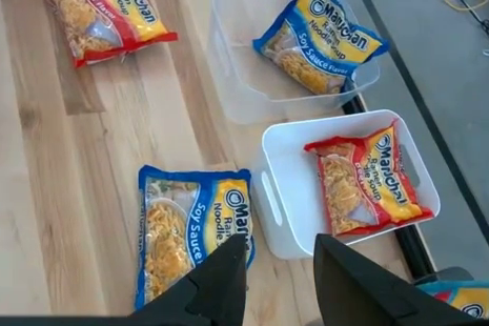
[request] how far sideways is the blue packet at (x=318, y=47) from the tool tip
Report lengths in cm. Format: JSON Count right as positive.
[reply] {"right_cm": 7.7}
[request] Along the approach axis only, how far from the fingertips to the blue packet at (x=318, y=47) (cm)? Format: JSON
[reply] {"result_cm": 37.1}
